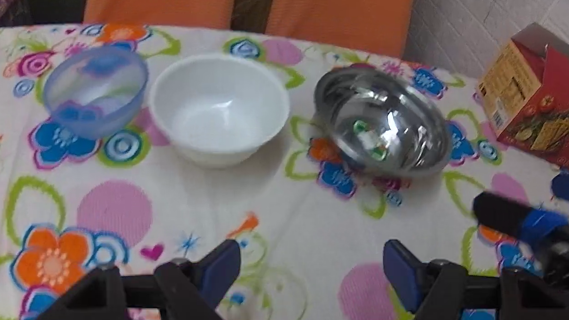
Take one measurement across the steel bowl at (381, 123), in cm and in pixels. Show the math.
True size ≈ 13.9 cm
Opposite edges: (319, 79), (437, 171)
Size in pixels = √((437 - 319)² + (171 - 79)²) = 150 px
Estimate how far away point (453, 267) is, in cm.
9.9
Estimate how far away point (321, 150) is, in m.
0.32
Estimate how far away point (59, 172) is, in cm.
21.6
